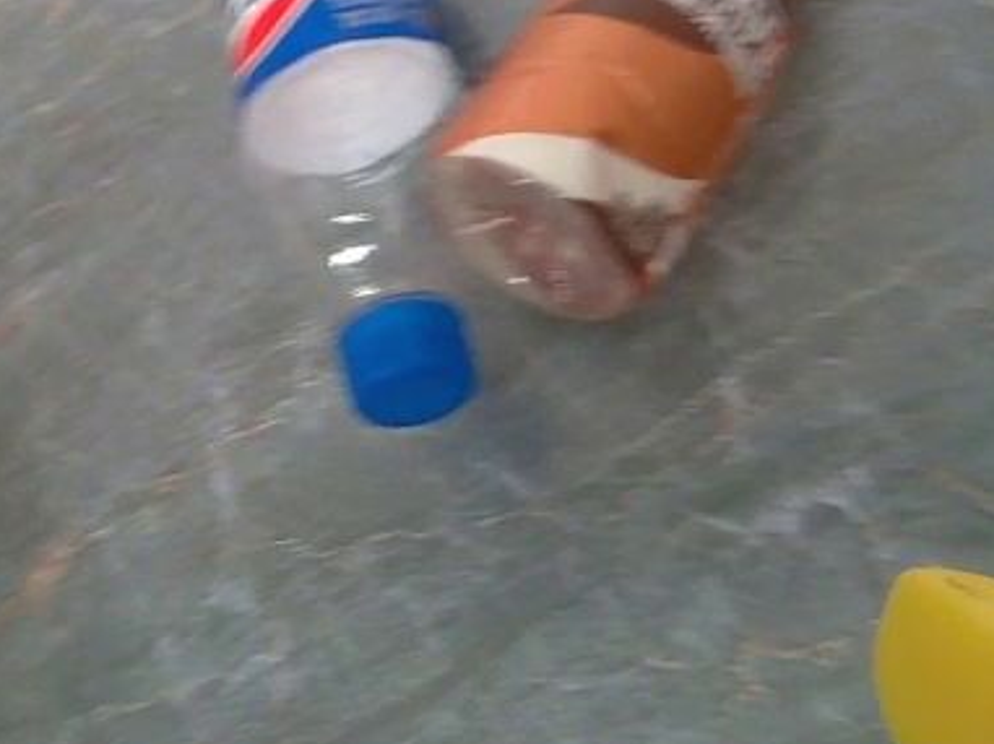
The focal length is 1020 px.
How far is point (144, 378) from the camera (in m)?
0.313
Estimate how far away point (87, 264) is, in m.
0.352
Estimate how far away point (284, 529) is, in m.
0.262
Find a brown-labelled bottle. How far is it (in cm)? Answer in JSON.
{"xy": [581, 162], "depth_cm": 20.2}
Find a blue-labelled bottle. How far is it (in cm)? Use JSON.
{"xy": [344, 71], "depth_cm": 26.3}
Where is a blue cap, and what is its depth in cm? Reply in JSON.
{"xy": [407, 360], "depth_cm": 22.2}
